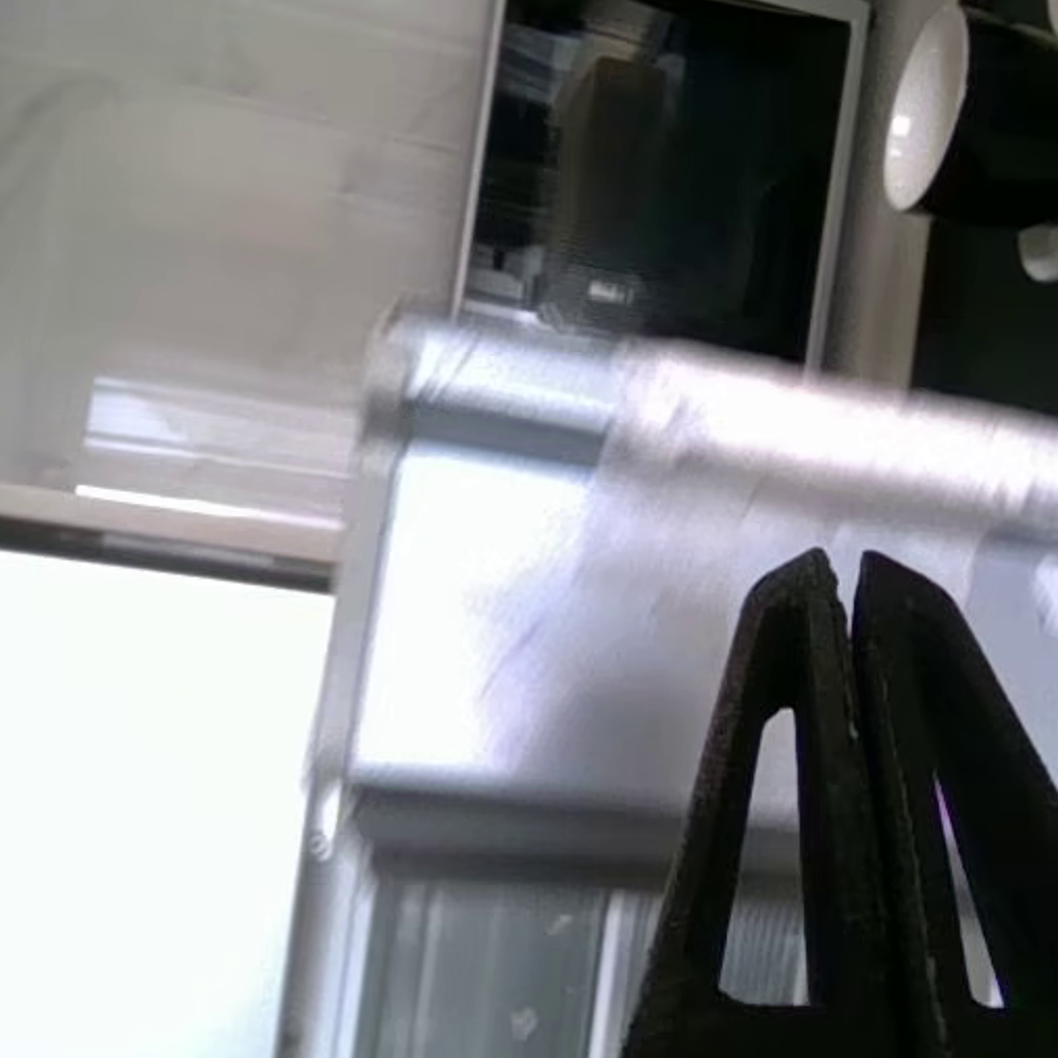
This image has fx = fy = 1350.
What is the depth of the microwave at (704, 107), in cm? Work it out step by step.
Real span ≈ 27.9 cm
Edges: (486, 78), (853, 128)
Span in pixels = √((853 − 486)² + (128 − 78)²) = 370 px
Depth = focal length × real span ÷ span in pixels = 1350 × 27.9 ÷ 370 = 101.8 cm
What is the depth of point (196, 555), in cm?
69.5
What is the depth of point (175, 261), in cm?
136.1
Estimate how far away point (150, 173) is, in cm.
135.3
